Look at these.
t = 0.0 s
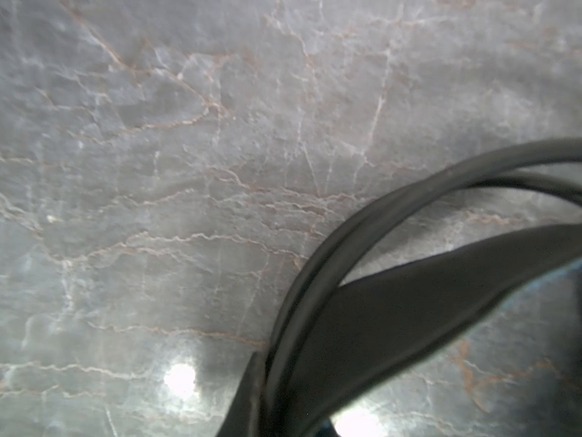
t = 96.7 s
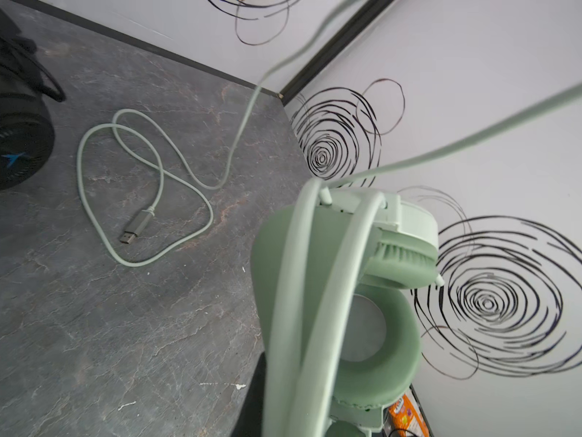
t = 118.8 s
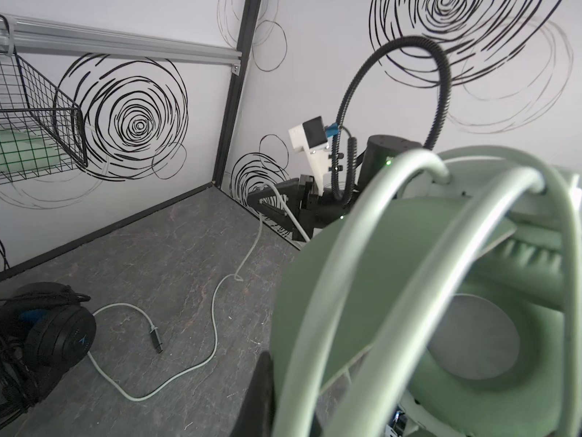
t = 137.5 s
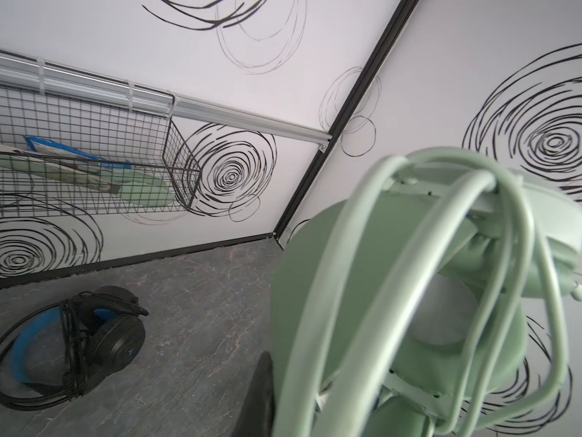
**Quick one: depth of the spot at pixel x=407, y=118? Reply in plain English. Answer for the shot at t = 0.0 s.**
It's 10.0 cm away.

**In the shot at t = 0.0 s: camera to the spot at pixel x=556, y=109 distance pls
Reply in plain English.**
I'd estimate 10.7 cm.

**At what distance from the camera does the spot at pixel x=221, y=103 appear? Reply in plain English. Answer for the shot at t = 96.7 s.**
The camera is 50.0 cm from the spot at pixel x=221, y=103.

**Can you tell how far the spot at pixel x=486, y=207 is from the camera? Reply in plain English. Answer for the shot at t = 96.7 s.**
It's about 52.8 cm away.

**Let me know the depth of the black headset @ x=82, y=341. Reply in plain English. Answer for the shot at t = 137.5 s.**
41.1 cm from the camera.

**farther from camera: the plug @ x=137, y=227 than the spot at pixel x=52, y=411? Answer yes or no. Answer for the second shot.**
yes

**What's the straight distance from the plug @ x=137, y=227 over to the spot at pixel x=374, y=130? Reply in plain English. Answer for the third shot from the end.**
I get 57.1 cm.

